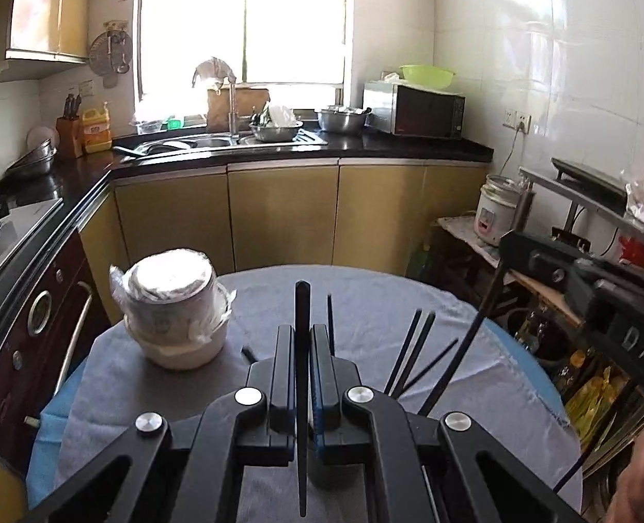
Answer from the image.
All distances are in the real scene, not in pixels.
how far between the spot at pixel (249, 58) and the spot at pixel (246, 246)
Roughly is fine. They're about 101 centimetres apart.
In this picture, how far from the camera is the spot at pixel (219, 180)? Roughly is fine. It's roughly 105 centimetres from the lens.
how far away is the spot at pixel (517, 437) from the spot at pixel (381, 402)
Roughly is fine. 48 centimetres
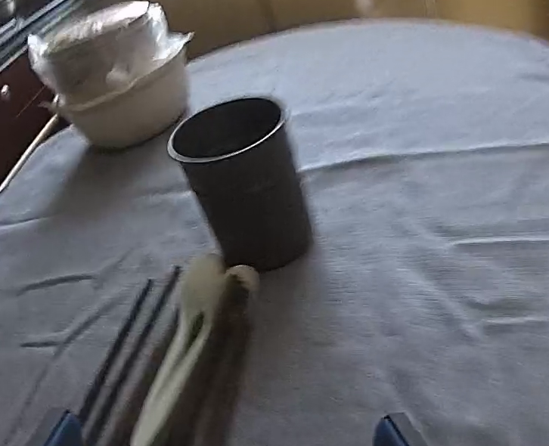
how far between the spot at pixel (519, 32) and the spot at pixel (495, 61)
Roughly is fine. They're about 81 centimetres apart.
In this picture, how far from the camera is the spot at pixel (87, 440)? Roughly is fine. It's roughly 24 centimetres from the lens.
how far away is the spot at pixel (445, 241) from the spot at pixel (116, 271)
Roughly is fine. 25 centimetres
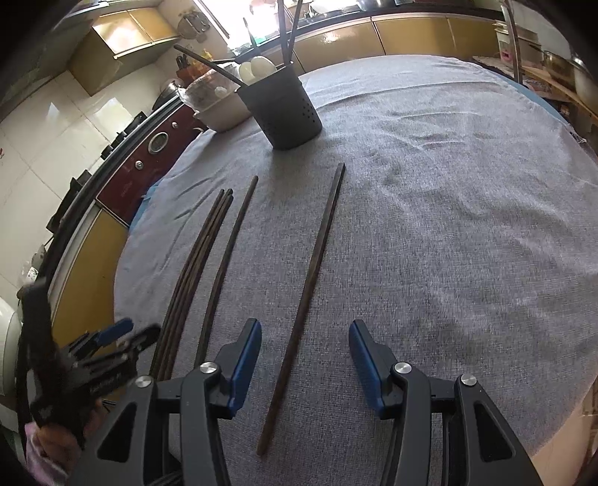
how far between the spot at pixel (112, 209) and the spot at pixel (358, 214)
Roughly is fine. They're about 57 centimetres apart.
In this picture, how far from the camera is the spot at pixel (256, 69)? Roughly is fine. It's roughly 21 centimetres from the lens.
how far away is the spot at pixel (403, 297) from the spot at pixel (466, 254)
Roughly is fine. 5 centimetres
